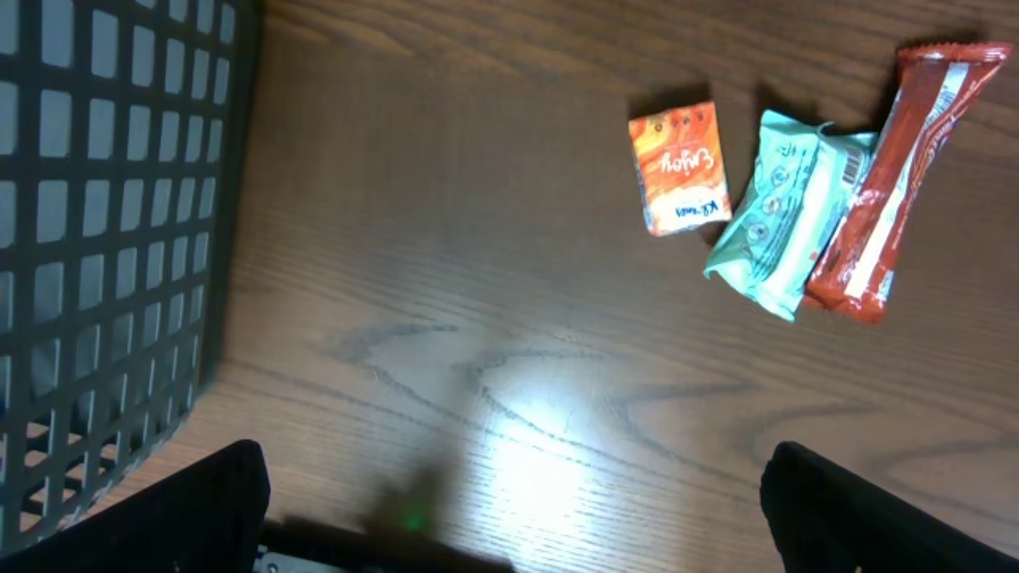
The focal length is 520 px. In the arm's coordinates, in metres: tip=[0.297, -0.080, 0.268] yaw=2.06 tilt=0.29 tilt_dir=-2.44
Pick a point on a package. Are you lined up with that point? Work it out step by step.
Package: pixel (674, 136)
Spot straight below the gripper: (536, 266)
Gap right in the image ≈ 0.084 m
Gap up in the image ≈ 0.087 m
Image right, in the arm's axes = (cos(yaw), sin(yaw)) = (cos(2.06), sin(2.06)) = (-0.470, 0.883)
Image up, in the arm's axes = (-sin(yaw), cos(yaw)) = (-0.883, -0.470)
Move = gap right × image right + gap up × image up = 0.084 × (-0.470, 0.883) + 0.087 × (-0.883, -0.470) = (-0.116, 0.033) m
New position = tip + move = (0.297, -0.080) + (-0.116, 0.033) = (0.181, -0.047) m
Length of the move = √((-0.116)² + 0.033²) = 0.121 m
Lined up (within 0.02 m)? 0.121 ≥ 0.02, so no
